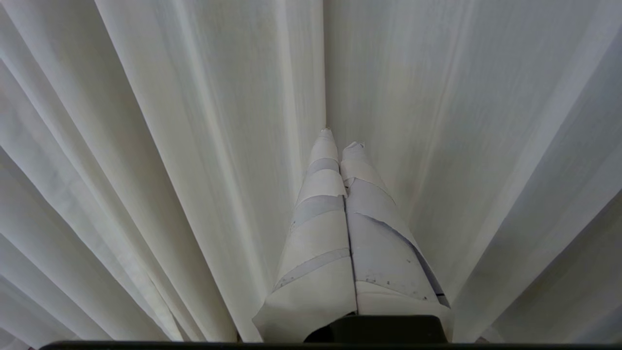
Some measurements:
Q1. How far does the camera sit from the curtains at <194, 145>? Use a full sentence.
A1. The curtains at <194, 145> has a depth from the camera of 43.4cm.

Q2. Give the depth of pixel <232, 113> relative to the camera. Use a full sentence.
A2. From the lens, pixel <232, 113> is about 40.1cm away.

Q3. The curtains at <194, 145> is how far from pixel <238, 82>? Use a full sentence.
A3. A string stretched from pixel <238, 82> to the curtains at <194, 145> would measure 11.8cm.

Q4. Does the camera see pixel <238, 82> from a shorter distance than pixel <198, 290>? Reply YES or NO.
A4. YES

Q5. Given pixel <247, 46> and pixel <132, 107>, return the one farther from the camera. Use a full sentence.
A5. From the camera's viewpoint, the farther of pixel <247, 46> and pixel <132, 107> is pixel <132, 107>.

